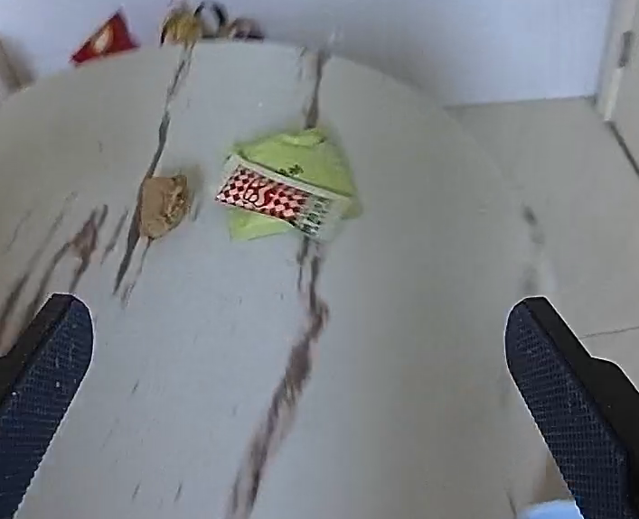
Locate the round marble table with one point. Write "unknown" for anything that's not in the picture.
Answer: (x=391, y=338)
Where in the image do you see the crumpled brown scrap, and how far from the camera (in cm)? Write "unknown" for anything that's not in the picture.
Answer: (x=165, y=203), 32 centimetres
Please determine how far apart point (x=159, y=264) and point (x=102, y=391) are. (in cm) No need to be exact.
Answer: 8 centimetres
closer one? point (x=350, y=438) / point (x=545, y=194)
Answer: point (x=350, y=438)
